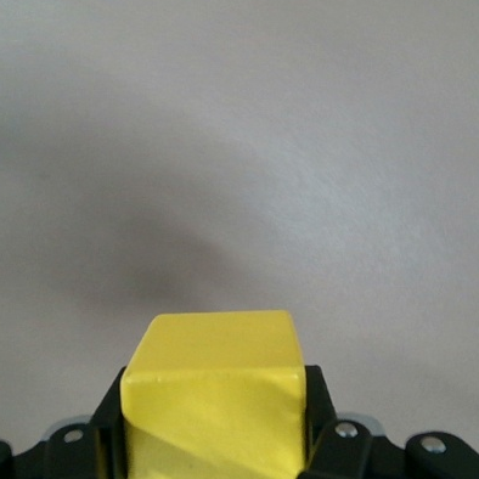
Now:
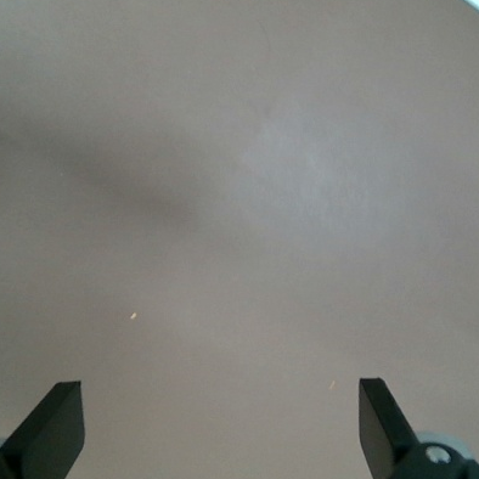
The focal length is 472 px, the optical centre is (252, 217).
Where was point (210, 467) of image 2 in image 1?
out of view
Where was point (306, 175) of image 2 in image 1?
[191, 136]
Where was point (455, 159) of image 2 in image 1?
[466, 116]
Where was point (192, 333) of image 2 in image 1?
out of view
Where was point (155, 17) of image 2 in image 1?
out of view
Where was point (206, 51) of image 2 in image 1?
out of view
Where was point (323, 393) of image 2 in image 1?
out of view
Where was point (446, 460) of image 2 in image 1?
on the gripper
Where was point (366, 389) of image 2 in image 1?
on the gripper
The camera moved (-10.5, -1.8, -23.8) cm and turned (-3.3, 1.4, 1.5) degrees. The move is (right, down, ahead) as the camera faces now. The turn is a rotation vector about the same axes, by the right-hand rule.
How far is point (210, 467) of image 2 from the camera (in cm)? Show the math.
Same point in image 1: out of view, so can't triangulate
Depth by eye ≈ 56.0 cm
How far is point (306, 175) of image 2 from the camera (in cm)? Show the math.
Same point in image 1: (191, 136)
Lens distortion: small
Without the rotation = (191, 136) rotated by (3.3, -1.4, -1.5) degrees = (176, 109)
Shift in x = 176 - 306 = -130 px
Pixels from centre = 176 - 252 = -76 px
Depth = (focal length × move right - pixels from centre × move ahead) / shift = (472 × (-10.5) - (-76) × (-23.8)) / (-130) = (-4956 - 1808.8) / (-130) = -6764.8 / (-130) = 52.0 cm
